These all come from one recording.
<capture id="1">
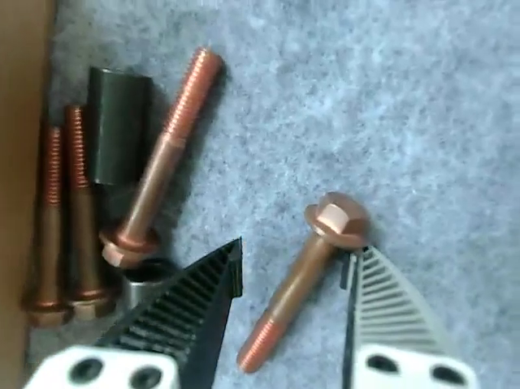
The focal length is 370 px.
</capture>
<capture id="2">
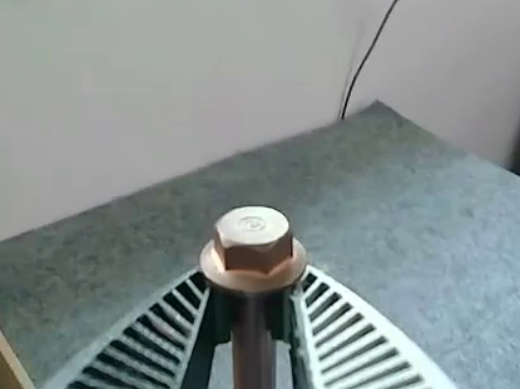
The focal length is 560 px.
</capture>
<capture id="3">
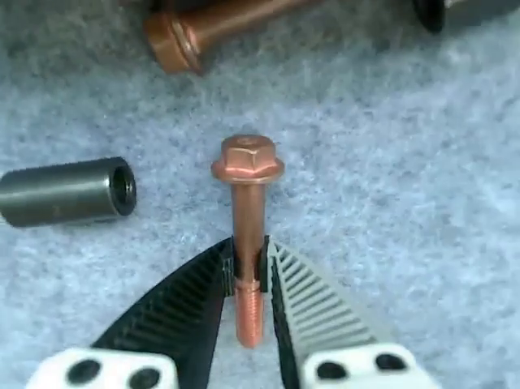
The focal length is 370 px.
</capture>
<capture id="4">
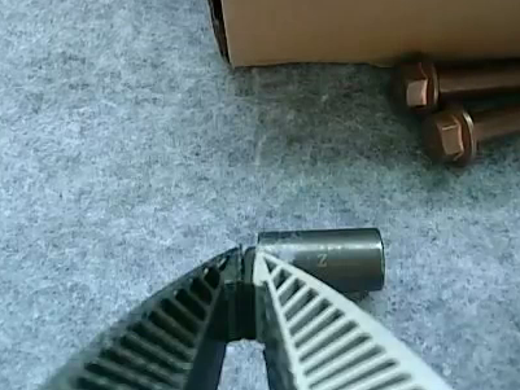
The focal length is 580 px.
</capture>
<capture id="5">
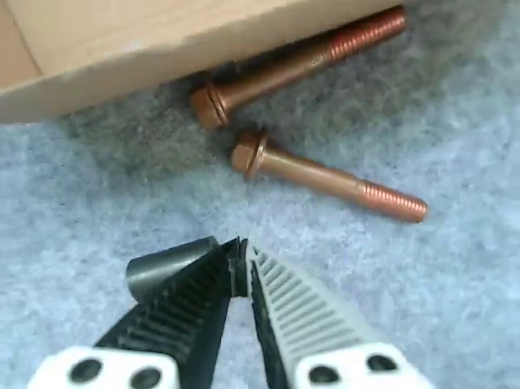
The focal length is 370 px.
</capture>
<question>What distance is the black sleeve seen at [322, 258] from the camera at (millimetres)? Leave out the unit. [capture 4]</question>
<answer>157</answer>
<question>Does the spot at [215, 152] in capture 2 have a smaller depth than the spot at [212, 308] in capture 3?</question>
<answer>No.</answer>
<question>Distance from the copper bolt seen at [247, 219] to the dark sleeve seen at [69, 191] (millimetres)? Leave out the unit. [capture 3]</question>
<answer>50</answer>
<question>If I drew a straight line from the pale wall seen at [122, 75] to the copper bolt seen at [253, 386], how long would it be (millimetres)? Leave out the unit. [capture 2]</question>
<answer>383</answer>
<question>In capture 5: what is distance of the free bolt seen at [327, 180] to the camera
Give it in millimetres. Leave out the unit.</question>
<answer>131</answer>
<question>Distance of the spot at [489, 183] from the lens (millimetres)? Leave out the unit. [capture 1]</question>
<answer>102</answer>
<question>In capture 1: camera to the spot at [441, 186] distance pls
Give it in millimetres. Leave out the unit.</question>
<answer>104</answer>
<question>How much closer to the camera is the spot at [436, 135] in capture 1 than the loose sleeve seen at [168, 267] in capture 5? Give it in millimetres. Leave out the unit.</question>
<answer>34</answer>
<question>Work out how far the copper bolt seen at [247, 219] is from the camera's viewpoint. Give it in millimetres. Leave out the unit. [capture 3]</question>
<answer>108</answer>
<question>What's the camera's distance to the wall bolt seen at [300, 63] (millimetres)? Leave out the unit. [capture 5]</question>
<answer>119</answer>
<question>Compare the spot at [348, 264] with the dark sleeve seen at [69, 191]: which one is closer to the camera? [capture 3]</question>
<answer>dark sleeve seen at [69, 191]</answer>
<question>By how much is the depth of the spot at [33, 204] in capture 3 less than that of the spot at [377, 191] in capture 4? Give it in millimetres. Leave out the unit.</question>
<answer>74</answer>
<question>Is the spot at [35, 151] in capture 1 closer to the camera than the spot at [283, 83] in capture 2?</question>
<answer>Yes.</answer>
